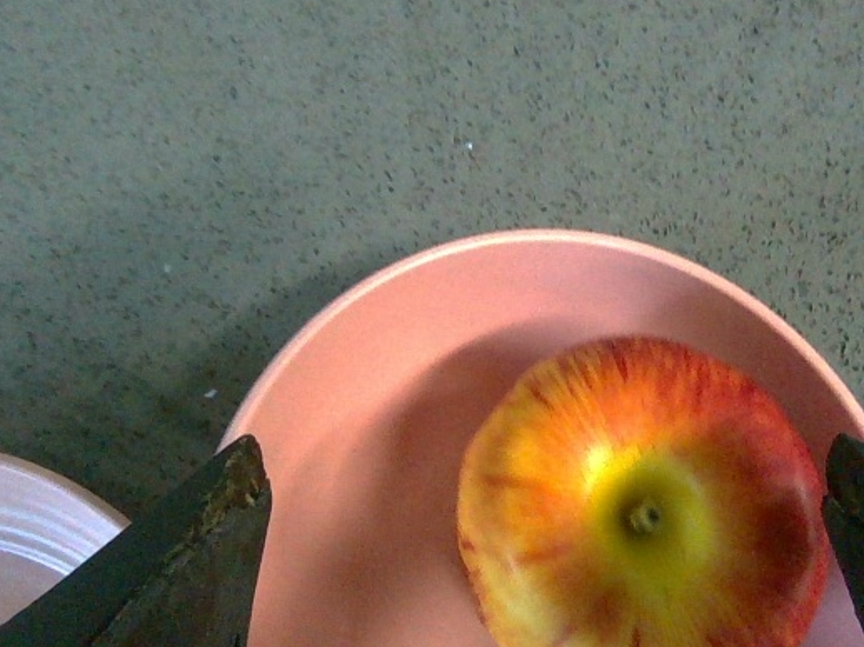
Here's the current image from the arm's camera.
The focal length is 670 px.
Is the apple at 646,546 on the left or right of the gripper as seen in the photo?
Right

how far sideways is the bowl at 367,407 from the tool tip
3 centimeters to the left

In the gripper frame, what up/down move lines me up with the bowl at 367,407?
3 centimeters down

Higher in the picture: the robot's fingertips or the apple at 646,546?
The robot's fingertips

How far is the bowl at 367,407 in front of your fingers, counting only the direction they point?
4 centimeters

